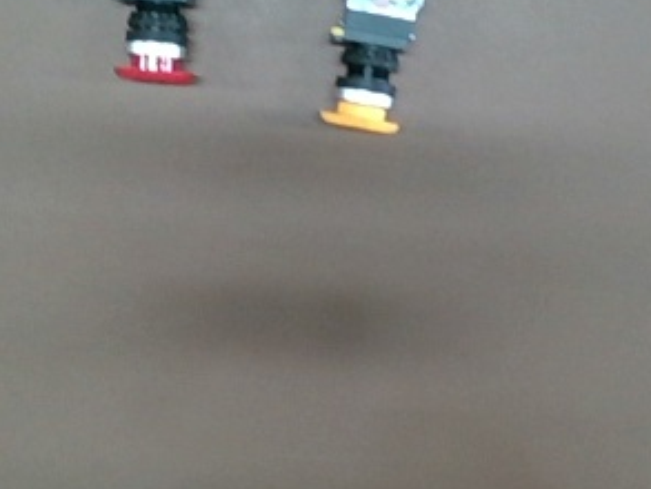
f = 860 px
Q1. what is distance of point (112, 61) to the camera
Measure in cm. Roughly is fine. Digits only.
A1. 43

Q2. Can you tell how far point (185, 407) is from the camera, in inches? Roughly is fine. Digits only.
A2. 19

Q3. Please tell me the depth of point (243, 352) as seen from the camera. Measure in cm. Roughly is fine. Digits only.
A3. 47

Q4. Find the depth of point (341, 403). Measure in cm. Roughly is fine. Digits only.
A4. 48

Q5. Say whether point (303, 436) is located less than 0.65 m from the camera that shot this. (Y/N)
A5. Y

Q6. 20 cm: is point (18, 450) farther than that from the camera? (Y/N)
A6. Y

